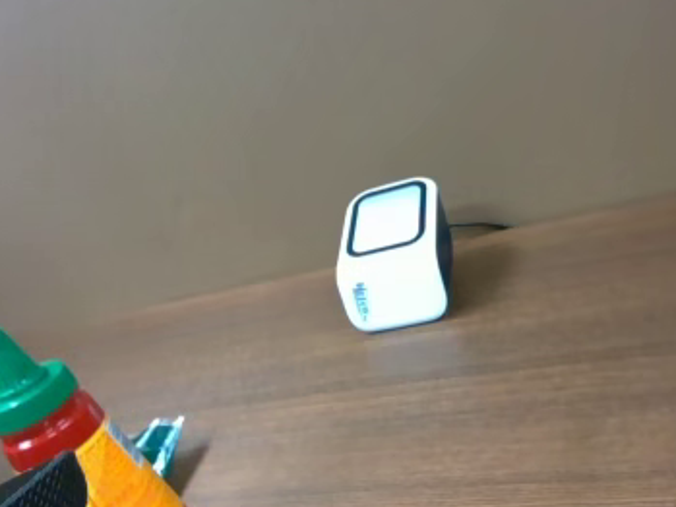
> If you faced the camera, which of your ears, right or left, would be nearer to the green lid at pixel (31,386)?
Right.
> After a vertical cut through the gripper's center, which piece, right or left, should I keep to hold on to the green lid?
Left.
